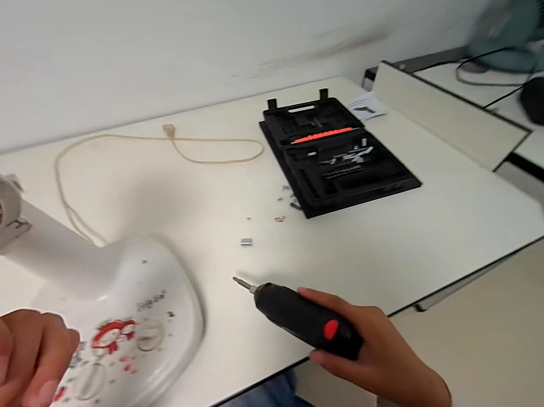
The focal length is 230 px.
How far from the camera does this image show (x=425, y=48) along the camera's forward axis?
95.6cm

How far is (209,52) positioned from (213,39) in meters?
0.035

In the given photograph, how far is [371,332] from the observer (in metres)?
0.224

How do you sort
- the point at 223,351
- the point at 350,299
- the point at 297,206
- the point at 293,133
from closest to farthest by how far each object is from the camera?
1. the point at 223,351
2. the point at 297,206
3. the point at 293,133
4. the point at 350,299

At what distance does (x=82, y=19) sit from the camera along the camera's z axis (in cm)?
51.4

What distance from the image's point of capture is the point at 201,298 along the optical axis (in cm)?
33.6

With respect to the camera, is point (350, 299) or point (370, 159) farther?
point (350, 299)

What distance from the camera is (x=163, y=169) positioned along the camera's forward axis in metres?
0.528

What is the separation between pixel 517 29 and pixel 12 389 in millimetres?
1213

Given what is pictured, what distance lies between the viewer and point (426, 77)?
0.760 meters

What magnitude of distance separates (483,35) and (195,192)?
109.2cm

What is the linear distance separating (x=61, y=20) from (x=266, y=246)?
0.646 m

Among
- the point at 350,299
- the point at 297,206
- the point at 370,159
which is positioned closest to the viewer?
the point at 297,206

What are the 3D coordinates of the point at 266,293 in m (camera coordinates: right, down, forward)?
(-0.007, 0.106, 0.271)

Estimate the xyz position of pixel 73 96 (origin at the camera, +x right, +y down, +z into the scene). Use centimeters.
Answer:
(-47.5, -25.6, 55.1)

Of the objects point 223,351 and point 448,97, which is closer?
point 223,351

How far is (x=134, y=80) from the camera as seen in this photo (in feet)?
2.043

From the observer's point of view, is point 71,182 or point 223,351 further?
point 71,182

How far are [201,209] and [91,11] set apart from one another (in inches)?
20.64

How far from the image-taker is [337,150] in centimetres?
51.1

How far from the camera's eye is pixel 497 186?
49.0cm

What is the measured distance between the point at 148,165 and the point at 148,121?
191mm

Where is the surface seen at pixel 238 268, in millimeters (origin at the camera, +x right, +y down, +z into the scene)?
(-53, 103, 366)
